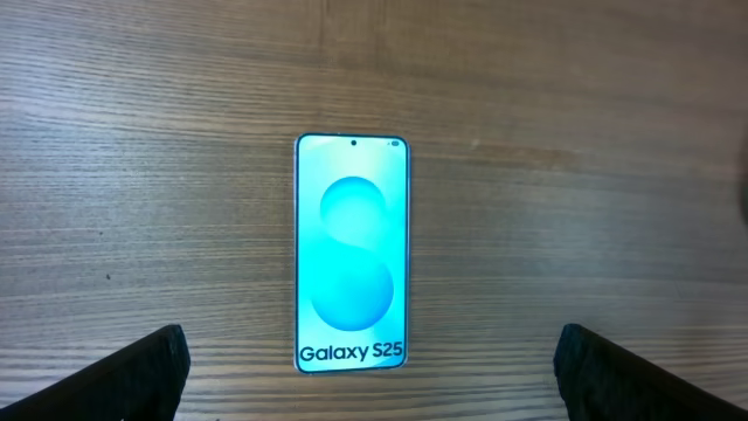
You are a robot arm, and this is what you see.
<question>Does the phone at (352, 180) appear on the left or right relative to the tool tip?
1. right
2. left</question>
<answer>2</answer>
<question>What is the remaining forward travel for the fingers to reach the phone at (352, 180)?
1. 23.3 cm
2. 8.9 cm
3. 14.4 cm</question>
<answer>3</answer>
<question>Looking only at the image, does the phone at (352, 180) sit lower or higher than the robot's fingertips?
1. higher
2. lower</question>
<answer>1</answer>
